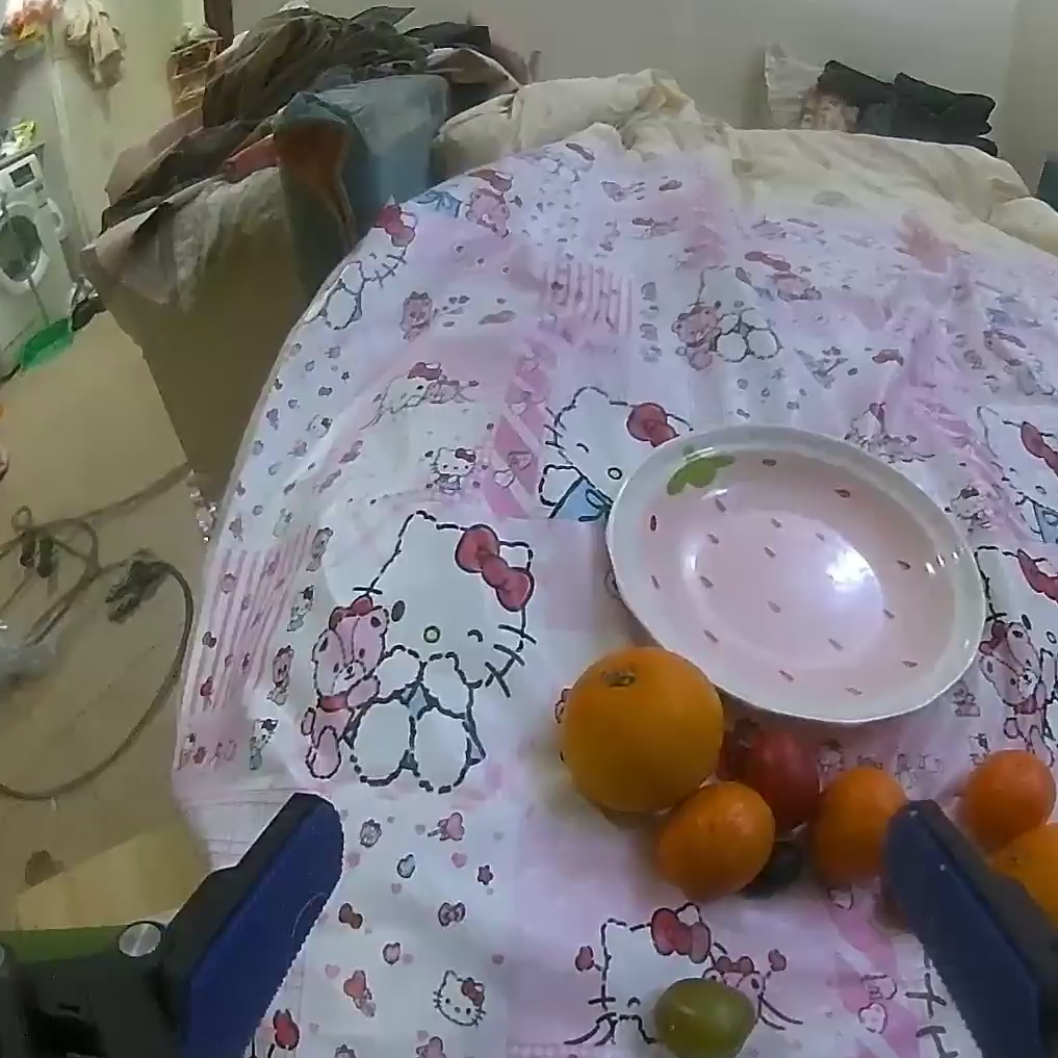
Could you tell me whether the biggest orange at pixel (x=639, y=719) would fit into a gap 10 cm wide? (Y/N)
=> Y
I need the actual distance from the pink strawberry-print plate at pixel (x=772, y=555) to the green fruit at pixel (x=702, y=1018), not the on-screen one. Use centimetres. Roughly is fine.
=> It's about 24 cm.
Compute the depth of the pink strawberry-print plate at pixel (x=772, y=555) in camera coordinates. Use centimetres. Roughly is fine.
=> Close to 34 cm.
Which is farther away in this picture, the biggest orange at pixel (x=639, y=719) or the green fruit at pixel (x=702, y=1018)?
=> Farther: the biggest orange
